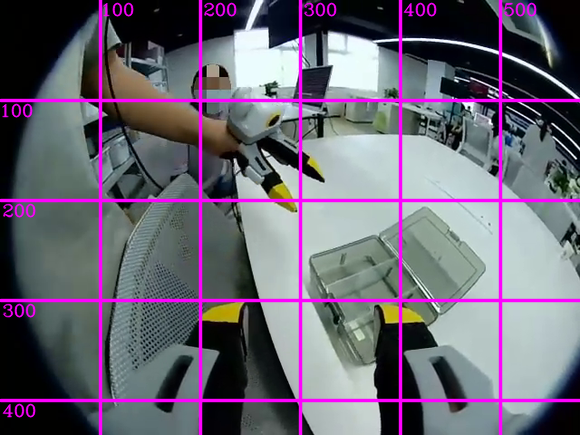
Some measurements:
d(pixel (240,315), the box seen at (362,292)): 21.7 cm
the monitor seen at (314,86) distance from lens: 77.5 cm
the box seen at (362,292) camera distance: 26.1 cm
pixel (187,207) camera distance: 23.8 cm
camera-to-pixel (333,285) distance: 22.4 cm
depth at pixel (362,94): 390.9 cm
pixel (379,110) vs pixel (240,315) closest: pixel (240,315)
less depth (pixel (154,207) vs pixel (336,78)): pixel (154,207)
